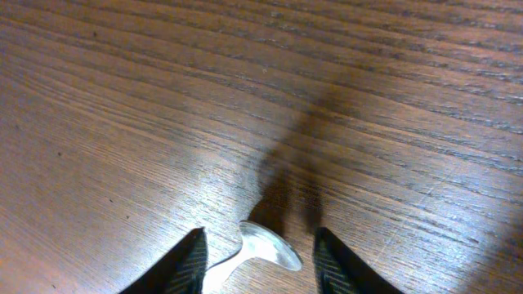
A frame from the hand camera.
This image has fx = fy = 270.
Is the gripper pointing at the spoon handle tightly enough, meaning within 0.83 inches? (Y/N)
N

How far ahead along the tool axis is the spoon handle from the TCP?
Approx. 0.9 inches

